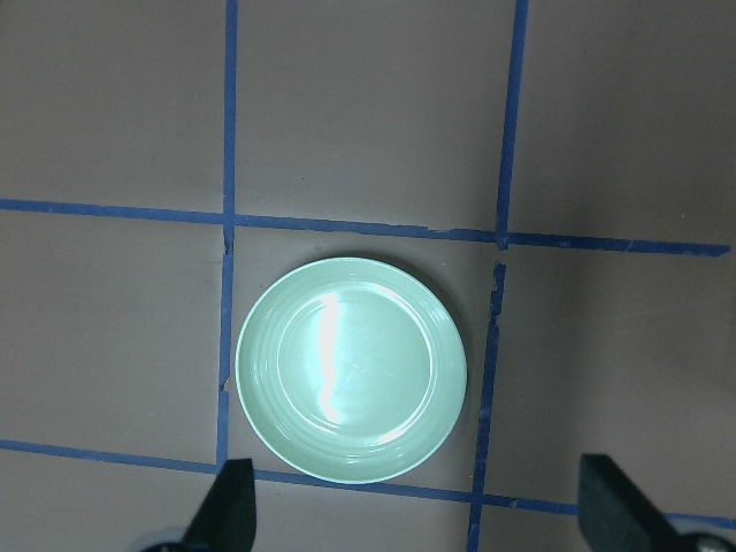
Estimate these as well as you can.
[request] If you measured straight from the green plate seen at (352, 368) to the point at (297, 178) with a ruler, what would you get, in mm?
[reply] I'd say 177 millimetres.
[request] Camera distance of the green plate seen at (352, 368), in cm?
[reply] Its depth is about 48.2 centimetres.
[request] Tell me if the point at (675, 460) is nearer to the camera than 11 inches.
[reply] no
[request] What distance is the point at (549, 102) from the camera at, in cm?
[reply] The camera is 43.9 centimetres from the point at (549, 102).
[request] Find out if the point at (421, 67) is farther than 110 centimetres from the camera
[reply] no
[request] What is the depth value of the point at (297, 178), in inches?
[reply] Looks like 18.4 inches.
